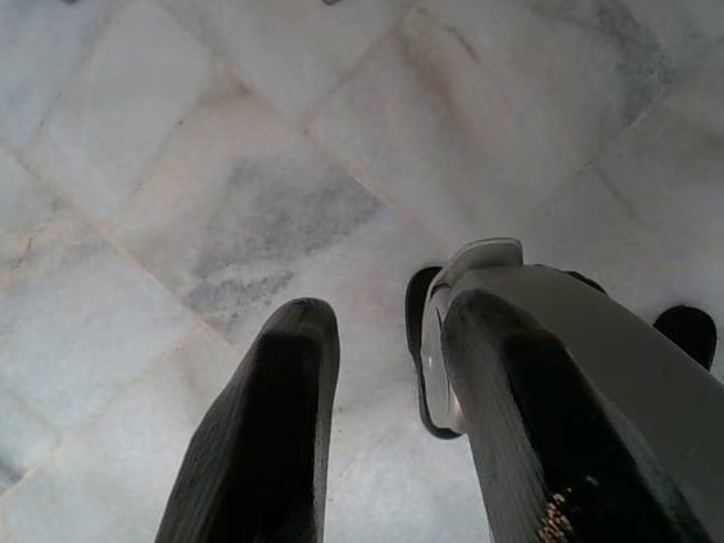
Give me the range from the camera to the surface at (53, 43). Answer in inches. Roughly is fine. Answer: Around 26 in
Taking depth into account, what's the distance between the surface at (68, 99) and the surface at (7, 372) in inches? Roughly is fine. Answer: Around 14 in
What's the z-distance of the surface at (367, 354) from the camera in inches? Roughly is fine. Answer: Around 25 in
